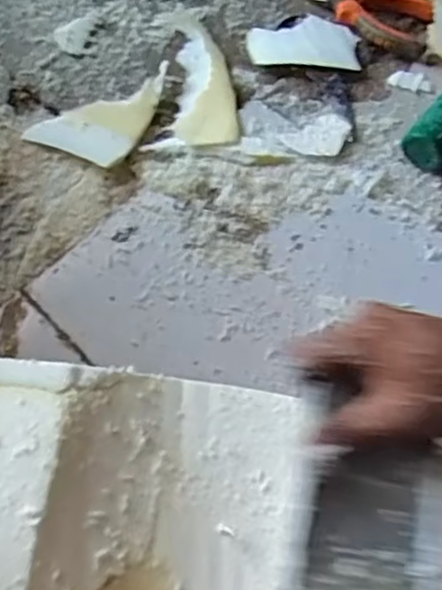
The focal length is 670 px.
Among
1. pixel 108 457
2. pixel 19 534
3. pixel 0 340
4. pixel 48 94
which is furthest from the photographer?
pixel 48 94

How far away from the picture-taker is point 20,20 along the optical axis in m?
0.689

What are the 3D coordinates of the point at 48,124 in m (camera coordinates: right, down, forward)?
(-0.168, -0.165, 0.630)

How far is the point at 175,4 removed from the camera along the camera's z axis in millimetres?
705

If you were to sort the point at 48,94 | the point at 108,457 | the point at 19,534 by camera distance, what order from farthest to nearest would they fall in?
1. the point at 48,94
2. the point at 108,457
3. the point at 19,534

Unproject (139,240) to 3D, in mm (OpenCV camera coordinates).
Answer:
(-71, -49, 584)

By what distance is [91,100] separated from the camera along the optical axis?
2.134ft

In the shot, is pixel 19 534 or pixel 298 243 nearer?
pixel 19 534

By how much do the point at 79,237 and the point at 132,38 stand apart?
24.3cm

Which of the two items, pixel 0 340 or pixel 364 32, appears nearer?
pixel 0 340

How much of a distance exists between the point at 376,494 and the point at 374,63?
18.02 inches

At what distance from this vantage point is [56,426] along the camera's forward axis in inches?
14.56

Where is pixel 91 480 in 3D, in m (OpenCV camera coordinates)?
(-0.070, 0.098, 0.372)

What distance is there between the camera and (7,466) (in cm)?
36.0

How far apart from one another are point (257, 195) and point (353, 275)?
0.355 feet

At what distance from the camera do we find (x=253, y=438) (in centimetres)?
41.1

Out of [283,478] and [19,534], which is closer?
[19,534]

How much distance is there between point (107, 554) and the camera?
364 mm

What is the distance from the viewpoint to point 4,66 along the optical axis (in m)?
0.664

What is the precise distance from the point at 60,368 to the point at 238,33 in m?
0.458

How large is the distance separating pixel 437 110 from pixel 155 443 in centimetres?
39.6

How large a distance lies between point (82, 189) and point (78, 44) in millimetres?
178

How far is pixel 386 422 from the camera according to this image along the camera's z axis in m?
0.385
